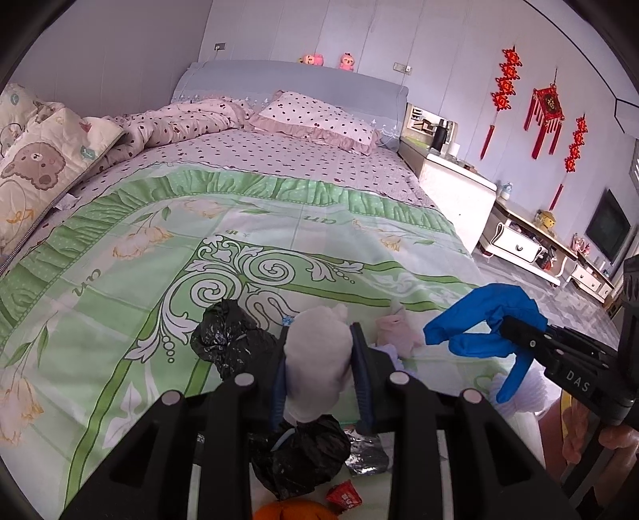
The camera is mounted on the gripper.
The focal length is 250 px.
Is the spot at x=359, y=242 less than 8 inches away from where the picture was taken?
no
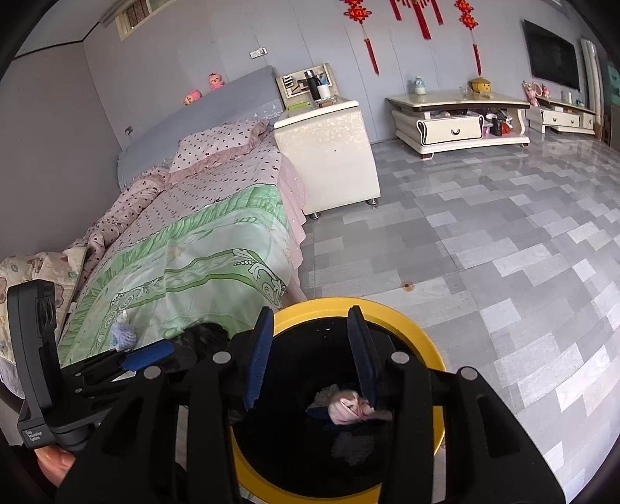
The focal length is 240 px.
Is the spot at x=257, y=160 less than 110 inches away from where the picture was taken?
yes
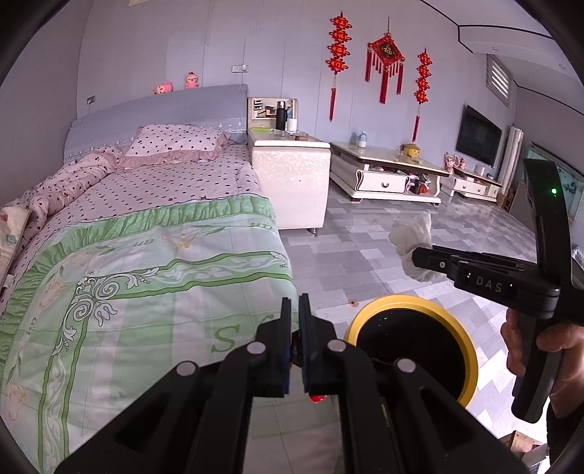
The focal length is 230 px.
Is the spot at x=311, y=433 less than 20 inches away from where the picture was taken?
yes
